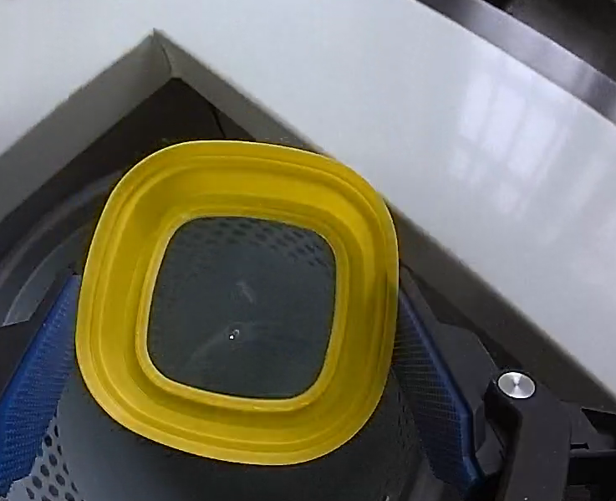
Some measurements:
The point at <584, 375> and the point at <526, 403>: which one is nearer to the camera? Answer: The point at <526, 403>.
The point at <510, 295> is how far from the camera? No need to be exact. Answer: 17 centimetres.
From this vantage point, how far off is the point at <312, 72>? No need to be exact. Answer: 21 centimetres.
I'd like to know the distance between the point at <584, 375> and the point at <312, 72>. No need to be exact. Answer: 16 centimetres.
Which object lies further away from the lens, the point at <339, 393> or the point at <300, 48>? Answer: The point at <300, 48>.
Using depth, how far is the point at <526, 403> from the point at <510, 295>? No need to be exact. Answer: 9 centimetres.
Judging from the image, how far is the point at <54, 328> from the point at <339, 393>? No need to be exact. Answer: 6 centimetres.
